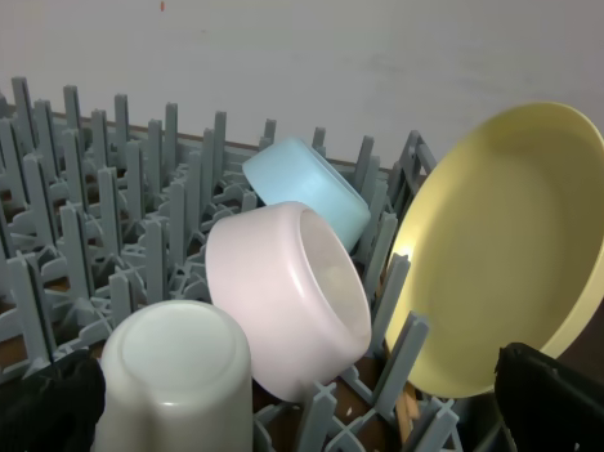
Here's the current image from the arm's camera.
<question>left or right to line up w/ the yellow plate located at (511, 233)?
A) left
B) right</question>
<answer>B) right</answer>
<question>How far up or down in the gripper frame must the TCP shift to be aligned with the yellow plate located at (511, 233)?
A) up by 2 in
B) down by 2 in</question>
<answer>B) down by 2 in</answer>
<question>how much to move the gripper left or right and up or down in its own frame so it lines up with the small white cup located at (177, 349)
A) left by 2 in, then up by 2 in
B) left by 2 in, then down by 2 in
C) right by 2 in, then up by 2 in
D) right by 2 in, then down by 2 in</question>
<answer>B) left by 2 in, then down by 2 in</answer>
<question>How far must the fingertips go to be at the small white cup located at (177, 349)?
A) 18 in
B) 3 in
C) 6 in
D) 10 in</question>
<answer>B) 3 in</answer>
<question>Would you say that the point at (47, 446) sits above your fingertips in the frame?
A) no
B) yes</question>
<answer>A) no</answer>
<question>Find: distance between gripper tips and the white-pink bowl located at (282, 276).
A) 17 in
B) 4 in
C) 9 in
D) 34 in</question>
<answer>B) 4 in</answer>
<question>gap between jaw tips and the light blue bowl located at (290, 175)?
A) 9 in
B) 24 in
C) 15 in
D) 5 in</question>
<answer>A) 9 in</answer>
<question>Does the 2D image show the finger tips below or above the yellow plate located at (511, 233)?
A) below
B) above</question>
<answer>A) below</answer>
